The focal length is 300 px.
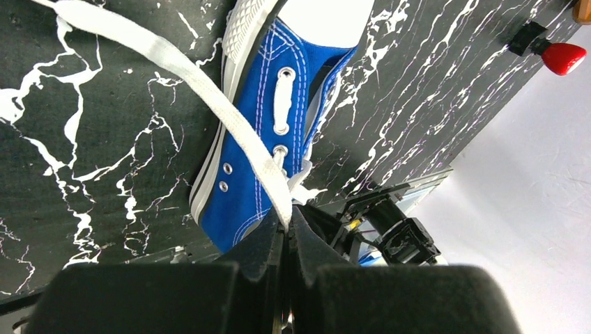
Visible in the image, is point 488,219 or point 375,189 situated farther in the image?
point 488,219

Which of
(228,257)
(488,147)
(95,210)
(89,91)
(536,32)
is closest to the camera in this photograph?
(228,257)

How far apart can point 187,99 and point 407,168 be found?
466 mm

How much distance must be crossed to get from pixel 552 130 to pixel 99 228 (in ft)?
2.492

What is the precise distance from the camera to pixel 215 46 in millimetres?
182

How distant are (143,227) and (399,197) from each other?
1.736ft

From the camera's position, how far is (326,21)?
0.160 m

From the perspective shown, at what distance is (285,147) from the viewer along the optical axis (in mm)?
194

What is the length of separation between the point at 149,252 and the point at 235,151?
0.178 m

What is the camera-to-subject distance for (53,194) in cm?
19.6

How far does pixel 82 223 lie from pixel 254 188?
139mm

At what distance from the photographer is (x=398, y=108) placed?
14.57 inches

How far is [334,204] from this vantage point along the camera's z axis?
49.8 centimetres

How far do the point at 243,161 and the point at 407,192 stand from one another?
0.573 metres

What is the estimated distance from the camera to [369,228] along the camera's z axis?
0.629 meters

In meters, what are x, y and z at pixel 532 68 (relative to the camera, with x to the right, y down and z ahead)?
(0.438, -0.184, 0.539)

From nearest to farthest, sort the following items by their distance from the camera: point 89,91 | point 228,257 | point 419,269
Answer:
point 419,269 → point 228,257 → point 89,91

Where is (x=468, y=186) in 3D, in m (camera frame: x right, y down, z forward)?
(0.432, 0.039, 0.724)

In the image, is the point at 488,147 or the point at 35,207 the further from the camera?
the point at 488,147

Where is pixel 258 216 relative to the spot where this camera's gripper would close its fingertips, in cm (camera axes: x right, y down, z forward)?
(-2.1, 1.6, 7.3)

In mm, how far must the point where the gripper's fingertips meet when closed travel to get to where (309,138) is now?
68

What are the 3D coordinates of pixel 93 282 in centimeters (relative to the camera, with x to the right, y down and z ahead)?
(-2.1, 1.2, 3.2)

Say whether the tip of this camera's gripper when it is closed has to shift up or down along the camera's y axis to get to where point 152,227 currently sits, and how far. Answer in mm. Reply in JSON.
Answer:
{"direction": "down", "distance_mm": 36}

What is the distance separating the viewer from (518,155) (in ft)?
2.075

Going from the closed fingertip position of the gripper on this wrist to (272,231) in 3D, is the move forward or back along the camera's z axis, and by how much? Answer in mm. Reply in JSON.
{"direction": "back", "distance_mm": 49}

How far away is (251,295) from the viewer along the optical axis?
1.73 inches

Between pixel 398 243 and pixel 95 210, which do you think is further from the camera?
pixel 398 243
